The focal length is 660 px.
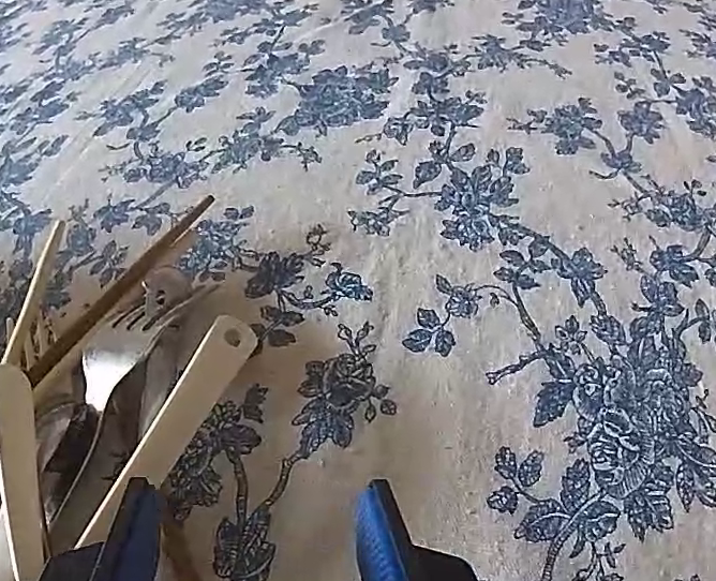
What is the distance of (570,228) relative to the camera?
248 mm

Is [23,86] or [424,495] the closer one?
[424,495]

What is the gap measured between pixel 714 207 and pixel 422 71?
16.5 cm

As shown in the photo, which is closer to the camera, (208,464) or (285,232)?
(208,464)

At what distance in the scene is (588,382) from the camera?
0.199 meters

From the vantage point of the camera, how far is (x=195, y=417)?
17.5 cm

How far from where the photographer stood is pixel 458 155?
28.4 centimetres

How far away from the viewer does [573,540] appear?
16.4cm

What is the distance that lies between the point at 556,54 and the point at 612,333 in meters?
0.206

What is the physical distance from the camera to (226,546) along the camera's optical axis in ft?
0.550

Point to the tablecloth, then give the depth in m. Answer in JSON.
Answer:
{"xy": [638, 258], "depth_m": 0.236}

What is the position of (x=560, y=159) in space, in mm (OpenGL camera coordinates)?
(90, 58, -280)

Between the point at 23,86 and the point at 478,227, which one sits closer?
the point at 478,227

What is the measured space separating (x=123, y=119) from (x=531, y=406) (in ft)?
0.833

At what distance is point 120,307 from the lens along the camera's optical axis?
217mm

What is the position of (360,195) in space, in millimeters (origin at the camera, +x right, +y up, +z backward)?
(2, 38, -268)

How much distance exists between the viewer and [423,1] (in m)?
0.408

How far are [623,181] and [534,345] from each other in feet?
0.341
